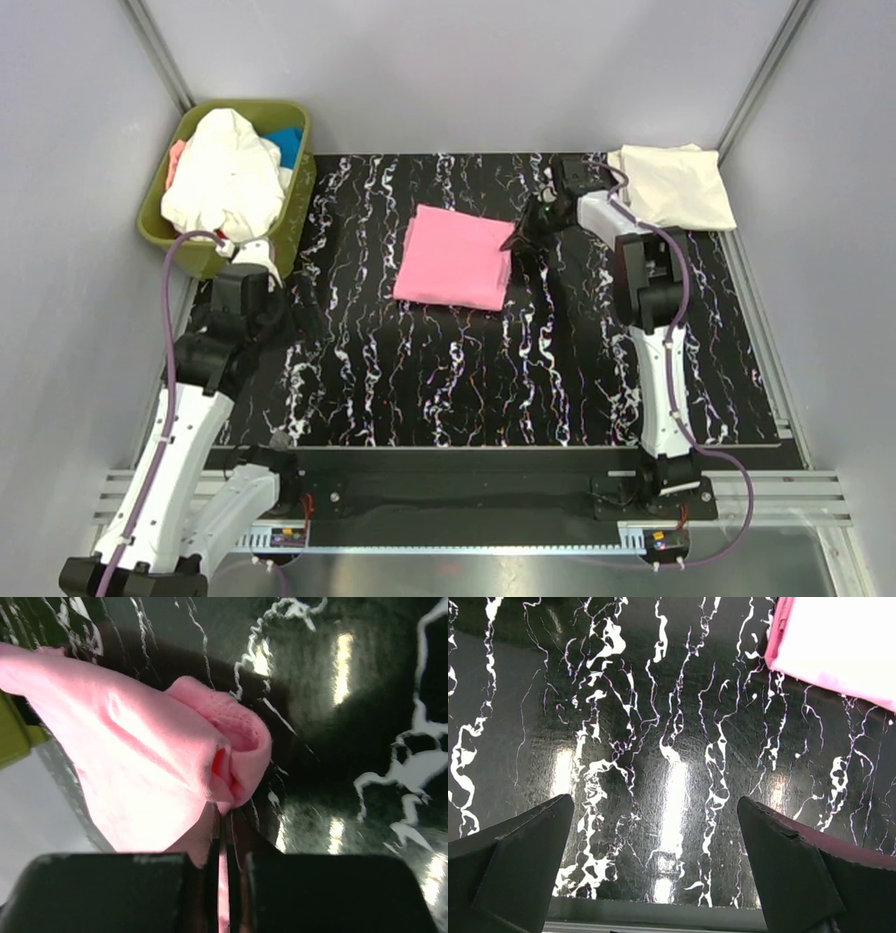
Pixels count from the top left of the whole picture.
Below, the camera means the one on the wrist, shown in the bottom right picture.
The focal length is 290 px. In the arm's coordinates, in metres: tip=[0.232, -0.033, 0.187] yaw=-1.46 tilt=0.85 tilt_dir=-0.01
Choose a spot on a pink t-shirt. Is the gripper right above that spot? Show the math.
Pink t-shirt: pixel (836, 638)
Where the gripper would land: (633, 780)
Offset right in the image ≈ 0.218 m
Offset up in the image ≈ 0.161 m
Image right, in the arm's axes = (cos(yaw), sin(yaw)) = (cos(-1.46), sin(-1.46)) = (0.111, -0.994)
Image up, in the arm's axes = (-sin(yaw), cos(yaw)) = (0.994, 0.111)
Move = offset right × image right + offset up × image up = 0.218 × (0.111, -0.994) + 0.161 × (0.994, 0.111) = (0.184, -0.199) m
Goal = tip + move = (0.232, -0.033) + (0.184, -0.199) = (0.416, -0.232) m
Length of the move = √(0.184² + (-0.199)²) = 0.271 m
Lined up (within 0.02 m)? 0.271 ≥ 0.02, so no
